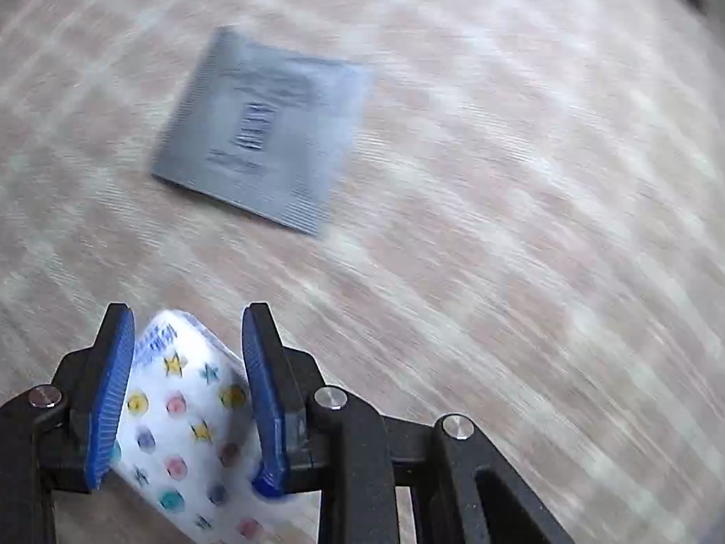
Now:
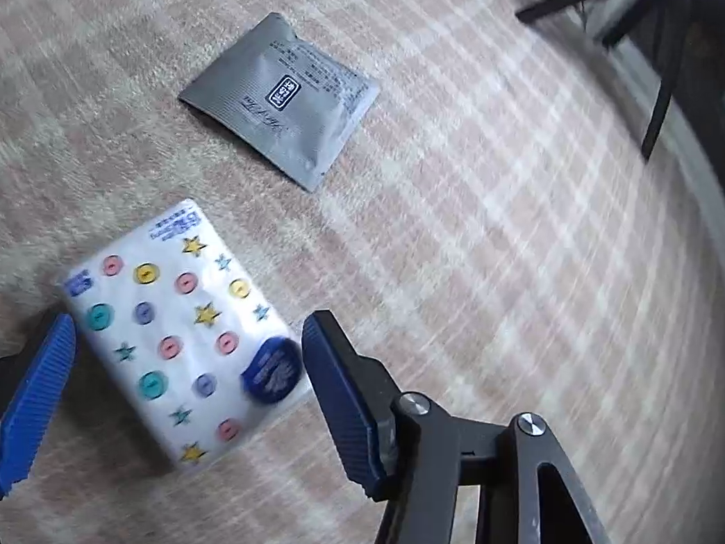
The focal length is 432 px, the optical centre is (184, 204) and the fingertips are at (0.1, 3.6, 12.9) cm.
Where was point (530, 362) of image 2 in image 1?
[618, 345]
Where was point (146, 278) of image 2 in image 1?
[139, 409]
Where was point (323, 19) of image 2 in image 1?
[283, 5]
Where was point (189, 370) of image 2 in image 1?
[200, 485]
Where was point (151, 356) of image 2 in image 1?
[163, 479]
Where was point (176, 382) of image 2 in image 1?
[191, 493]
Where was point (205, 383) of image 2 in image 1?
[219, 494]
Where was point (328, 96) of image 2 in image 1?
[306, 108]
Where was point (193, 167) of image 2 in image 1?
[182, 249]
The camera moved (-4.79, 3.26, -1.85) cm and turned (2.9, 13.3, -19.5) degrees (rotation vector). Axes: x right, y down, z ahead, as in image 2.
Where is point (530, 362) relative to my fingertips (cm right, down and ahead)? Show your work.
Match in image 1: (618, 345)
Lens distortion: too large to triangulate
Estimated depth ~ 14.2 cm
Right of the camera ~ 16.1 cm
Down from the camera ~ 7.4 cm
Offset = (right, down, depth) - fingertips = (16.1, 7.4, 14.2) - (0.1, 3.6, 12.9) = (16.0, 3.8, 1.3) cm
Between the fingers? no
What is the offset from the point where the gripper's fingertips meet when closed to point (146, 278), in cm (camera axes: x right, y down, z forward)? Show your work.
Match in image 1: (139, 409)
Lens distortion: noticeable, but triangulation still works here
Without the rotation = (139, 409) rotated by (-2.9, -13.3, 19.5) degrees = (-46, 405)
Disparity in x = -46 - 146 = -192 px
Pixels from centre = -46 - 184 = -230 px
Depth = (focal length * move right - pixels from centre * move ahead) / disparity = (432 * (-4.79) - (-230) * (-1.85)) / (-192) = (-2069.28 - 425.5) / (-192) = -2494.78 / (-192) = 13.0 cm
Right of the camera = (x - centre x) * depth / focal length = (146 - 184) * 13.0 / 432 = -1.1 cm
Down from the camera = (y - centre y) * depth / focal length = (278 - 204) * 13.0 / 432 = 2.2 cm
Offset = (right, down, depth) - fingertips = (-1.1, 2.2, 13.0) - (0.1, 3.6, 12.9) = (-1.2, -1.4, 0.1) cm
Between the fingers? maybe
